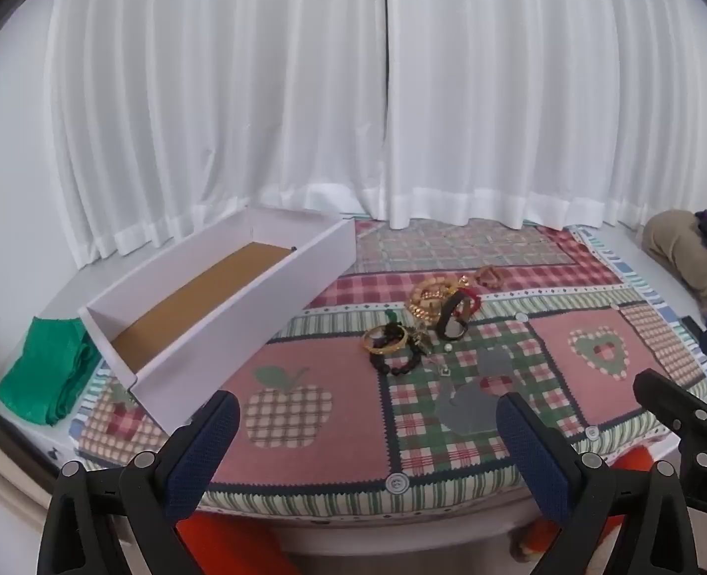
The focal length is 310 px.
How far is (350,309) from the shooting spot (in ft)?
1.641

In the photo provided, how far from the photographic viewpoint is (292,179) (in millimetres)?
793

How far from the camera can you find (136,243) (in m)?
0.846

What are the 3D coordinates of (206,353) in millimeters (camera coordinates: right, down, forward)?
(-185, 80, 346)

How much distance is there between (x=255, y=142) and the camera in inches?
28.33

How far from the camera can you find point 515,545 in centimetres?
53.3

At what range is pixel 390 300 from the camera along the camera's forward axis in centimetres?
51.6

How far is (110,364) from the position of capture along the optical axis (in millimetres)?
278

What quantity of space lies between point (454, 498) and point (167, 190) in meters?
0.958

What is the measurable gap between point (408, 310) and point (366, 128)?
490 millimetres

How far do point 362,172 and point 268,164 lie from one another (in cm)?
26.2

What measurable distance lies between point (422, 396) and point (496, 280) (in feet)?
1.036

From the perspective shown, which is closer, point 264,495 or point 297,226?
point 264,495

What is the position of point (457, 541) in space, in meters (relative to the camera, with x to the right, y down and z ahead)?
(0.263, 0.652, 0.553)

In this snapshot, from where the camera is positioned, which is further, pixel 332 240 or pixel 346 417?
pixel 332 240

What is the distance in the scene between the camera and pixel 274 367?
0.404m

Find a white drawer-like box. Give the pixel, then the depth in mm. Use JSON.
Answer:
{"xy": [250, 326], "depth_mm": 409}

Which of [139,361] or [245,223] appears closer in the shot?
[139,361]
